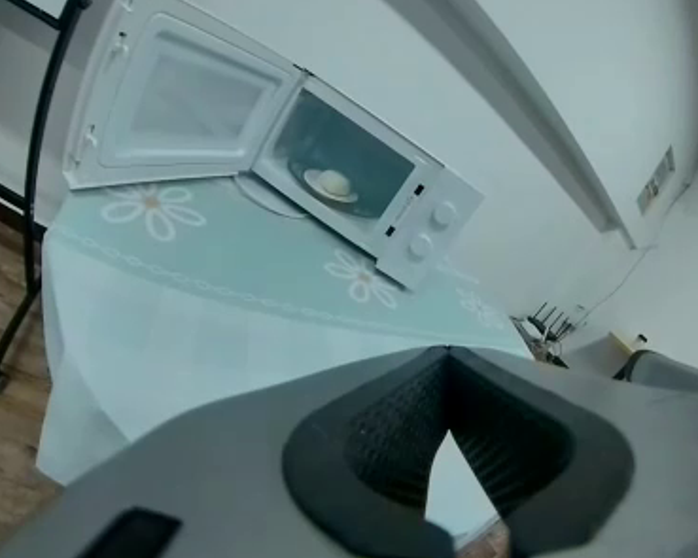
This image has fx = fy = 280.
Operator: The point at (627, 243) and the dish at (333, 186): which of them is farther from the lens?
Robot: The point at (627, 243), by depth.
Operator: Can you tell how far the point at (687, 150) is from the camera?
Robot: Looks like 1177 millimeters.
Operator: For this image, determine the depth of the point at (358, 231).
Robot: It's roughly 603 millimeters from the lens.
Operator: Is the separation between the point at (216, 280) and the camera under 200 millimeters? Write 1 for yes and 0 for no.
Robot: 0
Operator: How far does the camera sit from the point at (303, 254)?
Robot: Depth: 520 millimeters.
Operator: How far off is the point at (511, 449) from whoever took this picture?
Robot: About 76 millimeters.
